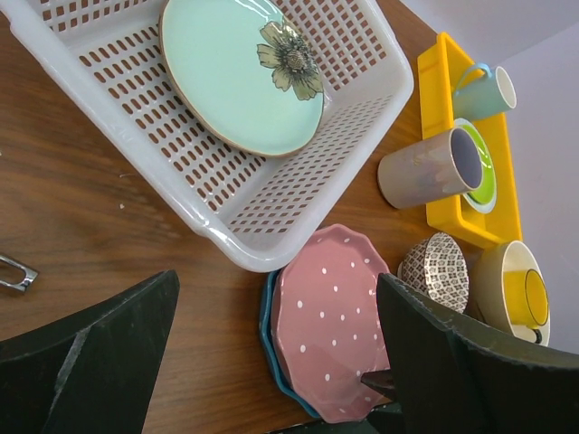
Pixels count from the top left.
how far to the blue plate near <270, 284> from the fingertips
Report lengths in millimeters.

approximately 191mm

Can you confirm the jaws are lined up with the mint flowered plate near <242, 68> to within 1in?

no

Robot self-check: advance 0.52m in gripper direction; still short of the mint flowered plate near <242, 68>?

no

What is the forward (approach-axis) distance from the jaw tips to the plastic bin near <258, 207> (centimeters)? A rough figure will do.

approximately 15cm

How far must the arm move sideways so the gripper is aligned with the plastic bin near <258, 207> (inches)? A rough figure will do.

left by 1in

